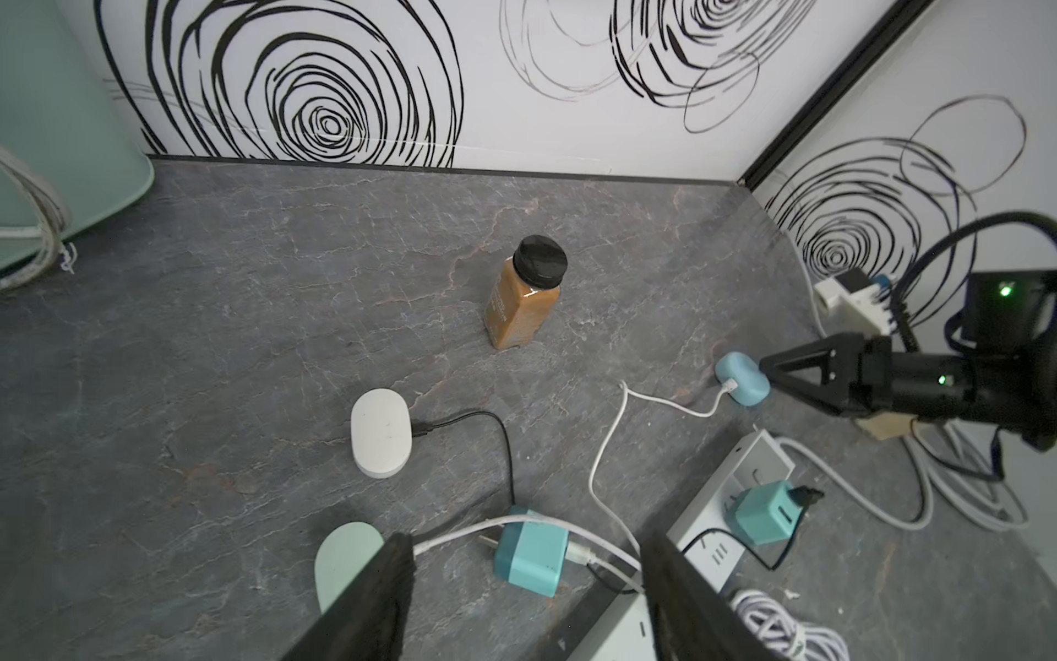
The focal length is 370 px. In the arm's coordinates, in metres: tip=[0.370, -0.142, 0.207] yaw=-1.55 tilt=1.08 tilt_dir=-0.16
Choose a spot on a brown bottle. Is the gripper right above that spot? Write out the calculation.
Brown bottle: at (524, 303)
Spot straight below the gripper: (430, 576)
Error right in the image ~ 0.042 m
Error up in the image ~ 0.174 m
Image right, in the arm's axes = (cos(yaw), sin(yaw)) = (cos(-1.55), sin(-1.55)) = (0.021, -1.000)
Image up, in the arm's axes = (-sin(yaw), cos(yaw)) = (1.000, 0.021)
Move = error right * image right + error up * image up = 0.042 * (0.021, -1.000) + 0.174 * (1.000, 0.021) = (0.175, -0.038) m
Target = tip + move = (0.370, -0.142) + (0.175, -0.038) = (0.545, -0.180) m
Distance to move = sqrt(0.175**2 + (-0.038)**2) = 0.179 m
Lined up (within 0.02 m)? 0.179 >= 0.02, so no
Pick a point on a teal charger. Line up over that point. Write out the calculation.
Teal charger: at (532, 564)
Spot straight below the gripper: (430, 576)
Error right in the image ~ 0.063 m
Error up in the image ~ 0.006 m
Image right, in the arm's axes = (cos(yaw), sin(yaw)) = (cos(-1.55), sin(-1.55)) = (0.021, -1.000)
Image up, in the arm's axes = (-sin(yaw), cos(yaw)) = (1.000, 0.021)
Move = error right * image right + error up * image up = 0.063 * (0.021, -1.000) + 0.006 * (1.000, 0.021) = (0.007, -0.063) m
Target = tip + move = (0.370, -0.142) + (0.007, -0.063) = (0.377, -0.205) m
Distance to move = sqrt(0.007**2 + (-0.063)**2) = 0.063 m
Lined up already (within 0.02 m)? 0.063 >= 0.02, so no
